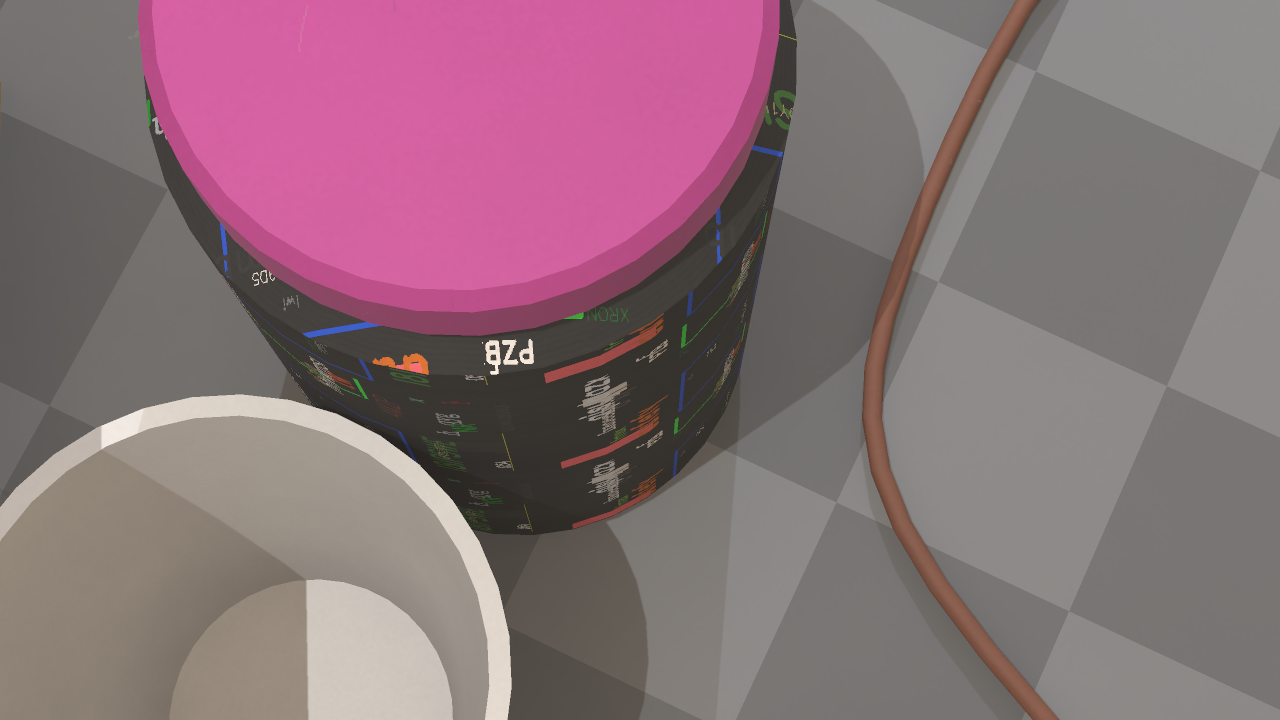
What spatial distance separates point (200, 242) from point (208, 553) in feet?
0.34

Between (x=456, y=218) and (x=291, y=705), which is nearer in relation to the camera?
(x=456, y=218)

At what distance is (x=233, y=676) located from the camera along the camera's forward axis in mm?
384

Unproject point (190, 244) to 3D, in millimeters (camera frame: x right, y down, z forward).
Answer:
(-82, -21, 405)

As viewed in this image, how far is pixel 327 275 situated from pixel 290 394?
0.16 meters

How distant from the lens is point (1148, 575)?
0.39 meters

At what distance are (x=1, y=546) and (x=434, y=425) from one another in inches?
2.47

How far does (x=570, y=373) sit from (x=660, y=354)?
0.02 meters

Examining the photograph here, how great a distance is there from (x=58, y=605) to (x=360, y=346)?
9.2cm

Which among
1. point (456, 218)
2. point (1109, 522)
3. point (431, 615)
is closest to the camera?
point (456, 218)

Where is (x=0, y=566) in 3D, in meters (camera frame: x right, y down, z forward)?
(-0.088, 0.028, 0.307)

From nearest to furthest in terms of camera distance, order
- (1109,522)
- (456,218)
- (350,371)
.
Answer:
(456,218)
(350,371)
(1109,522)

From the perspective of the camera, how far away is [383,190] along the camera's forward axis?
0.25 meters

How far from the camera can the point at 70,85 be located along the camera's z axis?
412mm

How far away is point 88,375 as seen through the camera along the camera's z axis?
15.74 inches

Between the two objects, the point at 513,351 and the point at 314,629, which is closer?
the point at 513,351

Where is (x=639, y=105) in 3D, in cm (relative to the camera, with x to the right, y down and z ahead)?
(0.0, -2.9, 25.0)

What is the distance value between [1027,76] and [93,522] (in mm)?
191

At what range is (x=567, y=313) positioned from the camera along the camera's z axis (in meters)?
0.26

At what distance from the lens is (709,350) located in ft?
1.03

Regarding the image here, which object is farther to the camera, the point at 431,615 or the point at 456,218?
the point at 431,615

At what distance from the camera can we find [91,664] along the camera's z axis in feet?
1.14

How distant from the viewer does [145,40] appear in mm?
253
